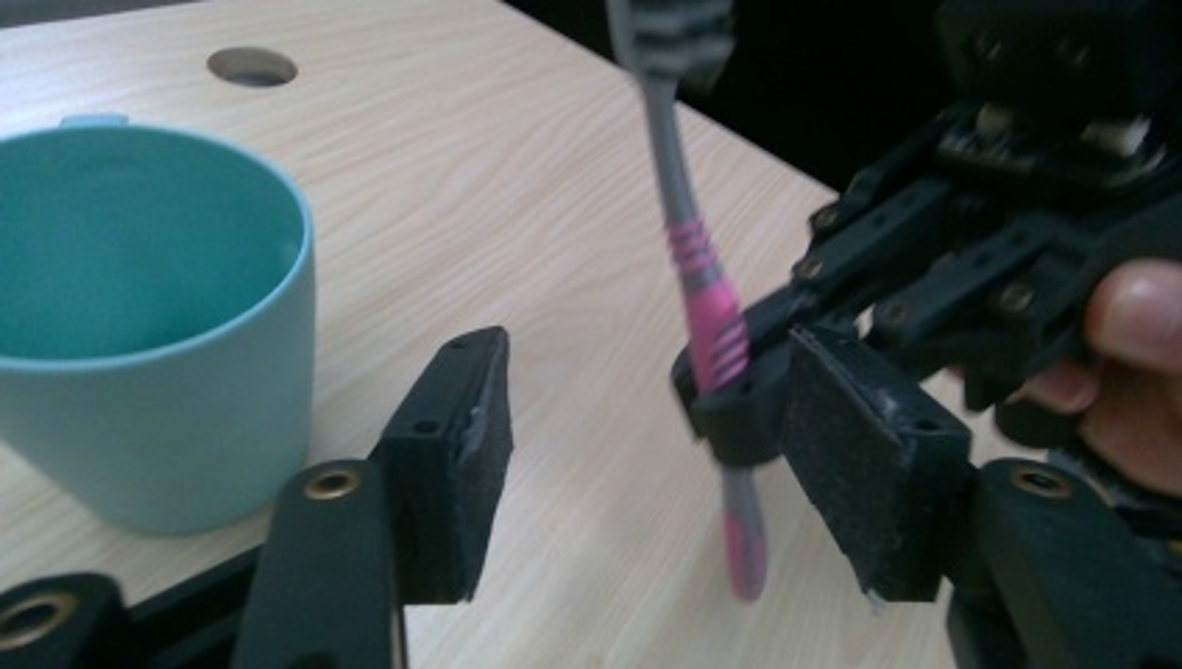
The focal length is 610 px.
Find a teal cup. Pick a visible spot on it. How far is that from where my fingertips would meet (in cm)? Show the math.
Where the fingertips would meet: pixel (643, 374), depth ≈ 11.4 cm
Teal cup: pixel (157, 274), depth ≈ 19.8 cm
Ahead = object depth - fingertip depth = 19.8 - 11.4 = 8.4 cm
Right of the fingertips ≈ -15.3 cm
Down from the fingertips ≈ -2.7 cm
Total distance = √(ahead² + right² + down²) = √(8.4² + (-15.3)² + (-2.7)²) = 17.7 cm
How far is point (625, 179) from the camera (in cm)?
41.0
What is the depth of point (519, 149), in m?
0.40
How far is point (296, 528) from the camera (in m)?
0.06
